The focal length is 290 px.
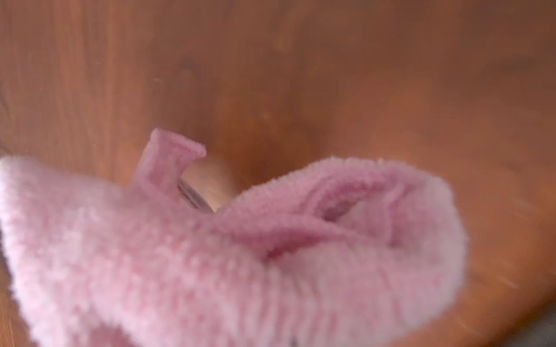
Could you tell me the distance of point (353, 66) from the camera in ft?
0.460

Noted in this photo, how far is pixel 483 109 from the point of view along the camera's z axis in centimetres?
14.1

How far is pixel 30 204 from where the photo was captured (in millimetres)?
49

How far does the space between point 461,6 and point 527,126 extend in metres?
0.052

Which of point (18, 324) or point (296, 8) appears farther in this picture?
point (18, 324)

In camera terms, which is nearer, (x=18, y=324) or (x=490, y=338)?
(x=490, y=338)

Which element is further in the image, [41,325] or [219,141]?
[219,141]

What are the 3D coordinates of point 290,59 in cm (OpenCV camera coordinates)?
(0.4, -4.8, 14.1)

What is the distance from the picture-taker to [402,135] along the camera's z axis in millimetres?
146

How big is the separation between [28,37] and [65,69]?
28 mm

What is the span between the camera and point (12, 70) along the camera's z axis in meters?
0.152

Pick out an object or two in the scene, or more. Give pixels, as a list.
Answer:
- pink cloth [211, 276]

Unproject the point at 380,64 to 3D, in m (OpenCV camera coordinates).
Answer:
(0.041, -0.042, 0.139)

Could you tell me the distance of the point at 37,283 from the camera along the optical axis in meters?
0.045

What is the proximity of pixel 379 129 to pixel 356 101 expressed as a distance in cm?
1.6

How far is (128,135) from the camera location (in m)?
0.157

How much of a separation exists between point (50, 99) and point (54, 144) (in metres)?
0.026

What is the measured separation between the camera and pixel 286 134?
0.493 feet
